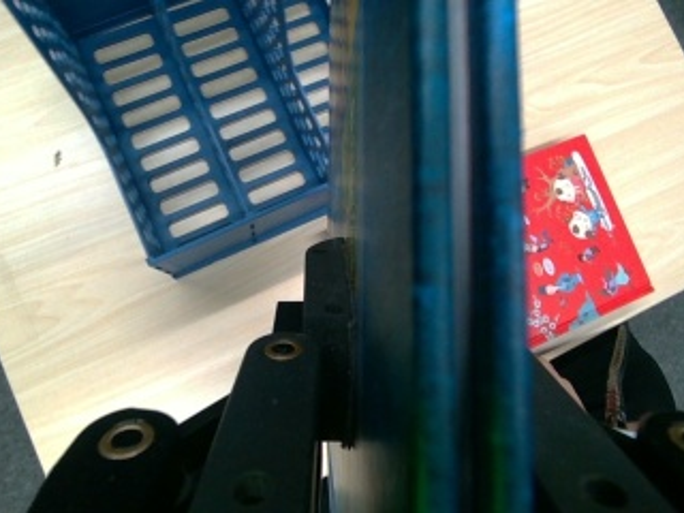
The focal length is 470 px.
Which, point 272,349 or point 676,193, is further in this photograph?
point 676,193

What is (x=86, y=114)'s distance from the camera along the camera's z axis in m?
0.339

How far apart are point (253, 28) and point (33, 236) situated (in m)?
0.296

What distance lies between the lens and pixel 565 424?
63 millimetres

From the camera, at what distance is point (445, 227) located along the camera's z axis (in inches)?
1.78

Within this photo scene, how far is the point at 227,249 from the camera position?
44.0 cm

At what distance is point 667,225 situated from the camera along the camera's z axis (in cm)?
52.4

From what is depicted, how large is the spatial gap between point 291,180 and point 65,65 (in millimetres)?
213

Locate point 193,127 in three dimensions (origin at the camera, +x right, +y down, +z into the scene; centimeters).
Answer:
(-14.8, -12.8, 45.5)

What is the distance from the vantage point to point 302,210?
42.7 centimetres

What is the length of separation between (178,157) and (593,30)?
0.485 m

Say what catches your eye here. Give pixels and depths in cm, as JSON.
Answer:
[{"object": "red book", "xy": [573, 234], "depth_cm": 46.7}, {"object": "rack", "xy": [201, 129], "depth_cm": 45.6}]

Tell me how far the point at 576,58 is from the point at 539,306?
29.4cm

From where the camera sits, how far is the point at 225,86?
46.7 centimetres

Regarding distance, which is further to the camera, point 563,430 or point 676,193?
point 676,193

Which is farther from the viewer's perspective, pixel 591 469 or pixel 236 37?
pixel 236 37

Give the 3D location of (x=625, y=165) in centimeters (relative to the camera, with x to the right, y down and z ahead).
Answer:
(31.3, -10.1, 52.5)

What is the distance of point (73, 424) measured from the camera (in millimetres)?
408
